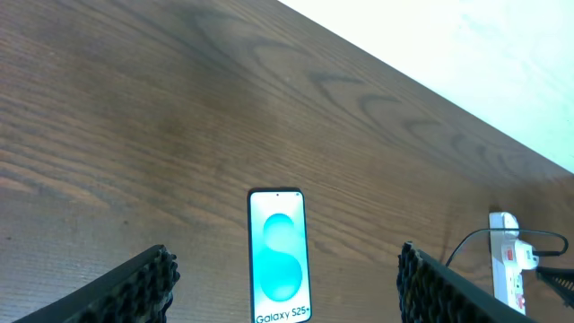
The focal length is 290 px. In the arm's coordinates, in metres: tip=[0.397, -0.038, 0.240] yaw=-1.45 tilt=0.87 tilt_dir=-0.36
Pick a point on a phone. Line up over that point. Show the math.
Phone: pixel (275, 205)
Going straight down, the gripper lands at: (174, 252)
Error right in the image ≈ 0.110 m
Error up in the image ≈ 0.057 m
Image right, in the arm's axes = (cos(yaw), sin(yaw)) = (cos(-1.45), sin(-1.45)) = (0.121, -0.993)
Image up, in the arm's axes = (-sin(yaw), cos(yaw)) = (0.993, 0.121)
Move = error right × image right + error up × image up = 0.110 × (0.121, -0.993) + 0.057 × (0.993, 0.121) = (0.070, -0.102) m
Target = tip + move = (0.397, -0.038) + (0.070, -0.102) = (0.467, -0.140) m
Distance to move = √(0.070² + (-0.102)²) = 0.124 m
Lined up already (within 0.02 m)? 0.124 ≥ 0.02, so no
